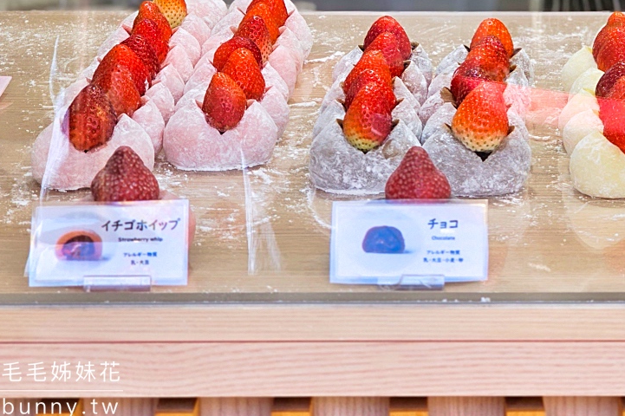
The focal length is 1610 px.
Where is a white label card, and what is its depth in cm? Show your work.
Position in the image: (109, 243)
Opposite edges: (30, 247), (186, 238)
Apparent size = sqrt((186 - 30)**2 + (247 - 238)**2) = 156 px
Physical size ~ 7.8 cm
Distance from the camera = focal length * physical size / apparent size = 1610 * 7.8 / 156 = 80.5 cm
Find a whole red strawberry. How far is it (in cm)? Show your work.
Position in the image: (482, 119)
Opposite edges: (476, 152), (489, 82)
Apparent size = sqrt((489 - 476)**2 + (152 - 82)**2) = 71 px
Physical size ~ 4.0 cm
Distance from the camera = focal length * physical size / apparent size = 1610 * 4.0 / 71 = 90.7 cm
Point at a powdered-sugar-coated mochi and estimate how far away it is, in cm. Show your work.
Position in the image: (80, 162)
Opposite edges: (33, 165), (151, 139)
Apparent size = sqrt((151 - 33)**2 + (165 - 139)**2) = 121 px
Physical size ~ 6.8 cm
Distance from the camera = focal length * physical size / apparent size = 1610 * 6.8 / 121 = 90.5 cm
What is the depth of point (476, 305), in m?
0.795
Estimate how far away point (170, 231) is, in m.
0.799
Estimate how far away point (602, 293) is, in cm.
79.9
